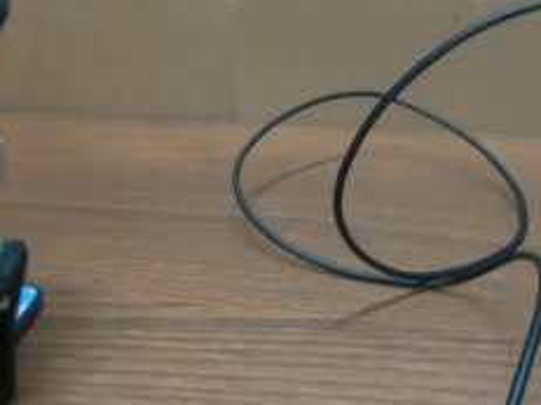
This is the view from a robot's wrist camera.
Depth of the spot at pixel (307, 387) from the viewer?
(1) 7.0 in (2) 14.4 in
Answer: 2
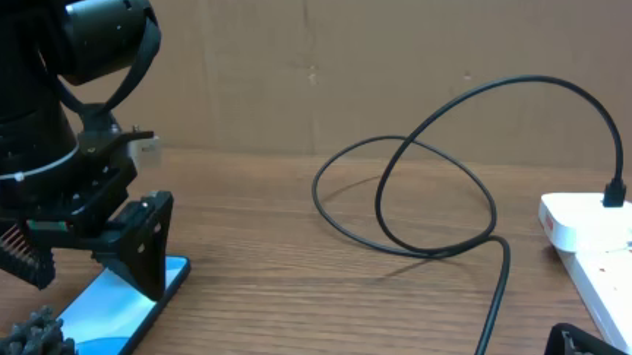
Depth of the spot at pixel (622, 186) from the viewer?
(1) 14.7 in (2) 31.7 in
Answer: 1
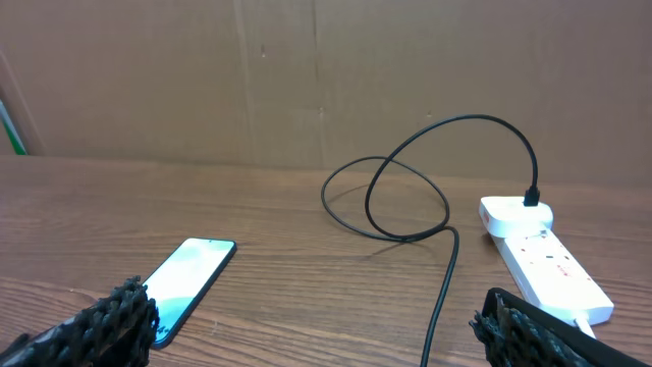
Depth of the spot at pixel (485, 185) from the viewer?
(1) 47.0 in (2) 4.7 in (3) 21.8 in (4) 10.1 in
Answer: 3
